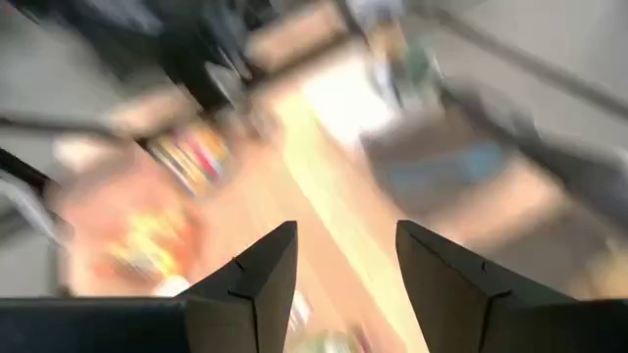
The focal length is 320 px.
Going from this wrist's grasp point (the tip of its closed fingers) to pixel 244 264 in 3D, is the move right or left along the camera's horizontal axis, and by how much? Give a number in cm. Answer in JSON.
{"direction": "left", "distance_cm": 2.7}

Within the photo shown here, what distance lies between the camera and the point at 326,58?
27.87 inches

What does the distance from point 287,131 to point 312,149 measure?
0.075m

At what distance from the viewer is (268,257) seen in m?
0.076

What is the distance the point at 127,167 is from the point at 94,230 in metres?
0.130

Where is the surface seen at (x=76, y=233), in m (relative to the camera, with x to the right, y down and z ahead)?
(-0.444, 0.102, 0.582)

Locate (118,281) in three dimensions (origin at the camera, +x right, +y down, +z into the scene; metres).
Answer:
(-0.316, 0.165, 0.503)

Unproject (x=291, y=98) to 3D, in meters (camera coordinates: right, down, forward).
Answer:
(-0.050, -0.169, 0.669)

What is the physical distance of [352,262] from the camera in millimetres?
439

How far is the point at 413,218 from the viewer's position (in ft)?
1.494

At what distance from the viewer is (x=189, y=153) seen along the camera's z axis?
1.905ft

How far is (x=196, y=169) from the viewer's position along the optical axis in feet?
1.849

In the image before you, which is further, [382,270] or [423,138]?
[423,138]

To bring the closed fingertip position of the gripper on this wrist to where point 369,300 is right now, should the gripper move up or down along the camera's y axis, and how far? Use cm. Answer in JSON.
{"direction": "down", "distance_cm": 13.8}

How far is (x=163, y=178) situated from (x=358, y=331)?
45.7 cm

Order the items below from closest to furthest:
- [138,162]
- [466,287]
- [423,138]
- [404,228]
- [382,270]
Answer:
1. [466,287]
2. [404,228]
3. [382,270]
4. [423,138]
5. [138,162]

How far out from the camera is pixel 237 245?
1.622ft

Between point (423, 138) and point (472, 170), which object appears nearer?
point (472, 170)

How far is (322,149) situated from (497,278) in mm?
510

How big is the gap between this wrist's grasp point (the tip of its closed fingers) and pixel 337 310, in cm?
33.4

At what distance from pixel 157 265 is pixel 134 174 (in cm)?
22.3

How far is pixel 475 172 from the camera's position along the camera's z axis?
0.474 metres

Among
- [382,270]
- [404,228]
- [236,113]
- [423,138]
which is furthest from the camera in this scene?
[236,113]

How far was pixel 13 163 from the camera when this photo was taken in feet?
1.804

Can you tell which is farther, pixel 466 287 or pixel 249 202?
pixel 249 202

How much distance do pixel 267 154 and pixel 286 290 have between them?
0.521m

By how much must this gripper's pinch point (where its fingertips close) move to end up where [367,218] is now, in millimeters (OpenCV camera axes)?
(67, 40, 364)
